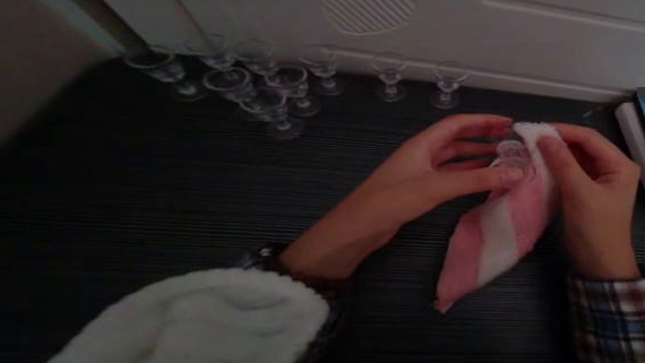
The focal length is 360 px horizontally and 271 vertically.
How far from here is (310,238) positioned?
22.5 centimetres

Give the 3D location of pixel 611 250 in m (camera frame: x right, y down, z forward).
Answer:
(0.170, 0.065, 0.191)

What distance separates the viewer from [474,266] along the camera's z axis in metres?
0.254

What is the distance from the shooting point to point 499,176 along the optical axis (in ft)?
0.636

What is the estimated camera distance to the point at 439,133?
22.6 centimetres

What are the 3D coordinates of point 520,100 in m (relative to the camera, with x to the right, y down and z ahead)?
(0.203, -0.112, 0.344)

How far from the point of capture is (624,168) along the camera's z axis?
0.183 m

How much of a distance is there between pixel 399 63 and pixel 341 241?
0.203 meters

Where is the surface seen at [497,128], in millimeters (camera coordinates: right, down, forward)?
(117, -46, 237)

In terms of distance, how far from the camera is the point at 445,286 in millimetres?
257

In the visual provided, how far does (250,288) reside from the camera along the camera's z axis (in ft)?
0.680

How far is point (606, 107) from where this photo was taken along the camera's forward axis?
30.5 cm

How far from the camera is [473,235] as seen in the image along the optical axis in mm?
262
